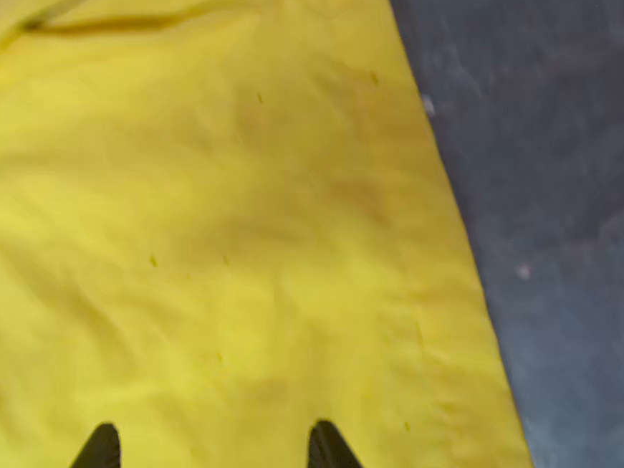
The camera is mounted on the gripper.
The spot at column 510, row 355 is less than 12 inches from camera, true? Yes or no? yes
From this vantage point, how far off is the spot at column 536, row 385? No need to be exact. 8 inches
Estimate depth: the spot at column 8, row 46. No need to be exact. 8 inches
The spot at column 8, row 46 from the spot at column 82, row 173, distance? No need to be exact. 3 inches
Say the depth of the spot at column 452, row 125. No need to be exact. 8 inches
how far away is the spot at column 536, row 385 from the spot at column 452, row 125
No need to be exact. 4 inches
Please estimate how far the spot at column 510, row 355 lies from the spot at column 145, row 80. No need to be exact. 7 inches
